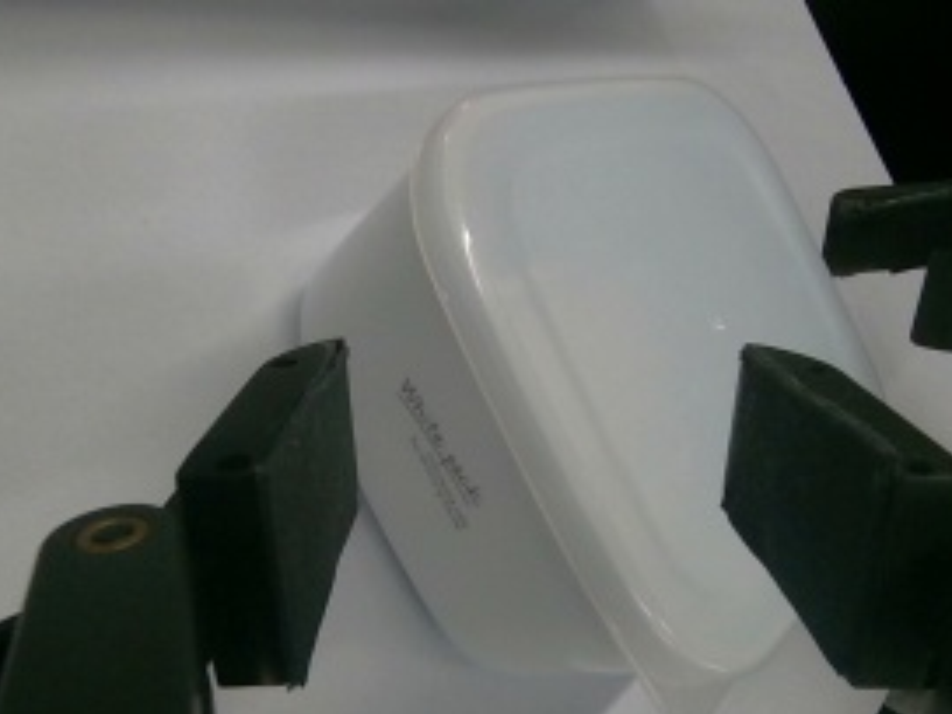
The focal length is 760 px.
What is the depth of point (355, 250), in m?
0.146
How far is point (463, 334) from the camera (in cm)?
12.3
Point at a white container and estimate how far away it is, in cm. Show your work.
Pixel: (547, 292)
Edge pixels: (452, 112), (746, 666)
Span in the image = √((746 - 452)² + (666 - 112)²) = 627 px
True span ≈ 10.6 cm
Distance = focal length · true span / span in the image = 760 · 10.6 / 627 = 12.8 cm
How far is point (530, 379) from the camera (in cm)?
12.1
